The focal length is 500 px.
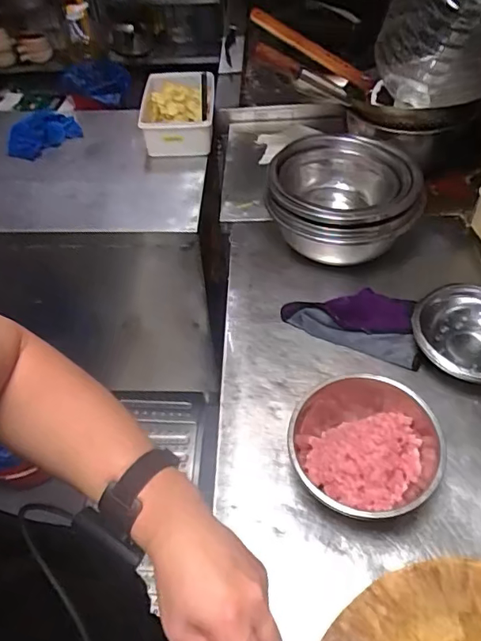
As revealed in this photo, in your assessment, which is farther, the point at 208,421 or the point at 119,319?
the point at 208,421

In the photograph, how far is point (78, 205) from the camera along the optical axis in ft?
3.68

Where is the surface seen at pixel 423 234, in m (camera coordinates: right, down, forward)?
(0.338, -0.158, 0.932)

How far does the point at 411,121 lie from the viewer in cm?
89.7

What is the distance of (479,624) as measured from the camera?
0.50m

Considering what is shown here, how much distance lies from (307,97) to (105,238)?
618 mm

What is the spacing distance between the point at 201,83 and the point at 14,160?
496 millimetres

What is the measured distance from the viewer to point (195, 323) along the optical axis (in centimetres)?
122.9

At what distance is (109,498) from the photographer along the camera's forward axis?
0.42 meters

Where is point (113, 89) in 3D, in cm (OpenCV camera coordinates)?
(-61.4, -111.9, 244.2)

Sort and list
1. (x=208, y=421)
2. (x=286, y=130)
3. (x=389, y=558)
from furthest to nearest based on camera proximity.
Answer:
1. (x=208, y=421)
2. (x=286, y=130)
3. (x=389, y=558)

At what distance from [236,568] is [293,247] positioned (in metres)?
0.63

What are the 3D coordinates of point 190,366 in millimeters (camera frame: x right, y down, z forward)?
(-131, 119, 1316)

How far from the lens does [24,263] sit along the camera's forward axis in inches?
44.45

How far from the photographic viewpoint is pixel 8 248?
43.58 inches

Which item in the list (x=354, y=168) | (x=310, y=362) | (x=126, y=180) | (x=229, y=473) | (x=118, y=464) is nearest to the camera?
(x=118, y=464)

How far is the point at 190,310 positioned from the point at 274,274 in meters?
0.34

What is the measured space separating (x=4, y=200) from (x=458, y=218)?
38.64 inches

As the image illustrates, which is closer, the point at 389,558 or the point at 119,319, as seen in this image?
the point at 389,558

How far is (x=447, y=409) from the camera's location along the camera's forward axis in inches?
28.86

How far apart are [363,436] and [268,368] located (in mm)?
200

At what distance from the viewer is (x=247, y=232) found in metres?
1.03
